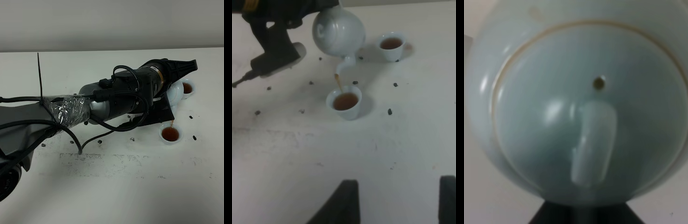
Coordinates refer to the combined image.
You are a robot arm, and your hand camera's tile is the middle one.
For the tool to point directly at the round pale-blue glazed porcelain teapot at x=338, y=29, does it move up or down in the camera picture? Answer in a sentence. Nudge it up.
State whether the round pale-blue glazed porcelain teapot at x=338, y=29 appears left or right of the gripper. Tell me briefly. Going by the photo, left.
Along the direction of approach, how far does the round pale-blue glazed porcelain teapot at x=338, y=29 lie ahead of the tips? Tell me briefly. 0.332 m along the approach axis.
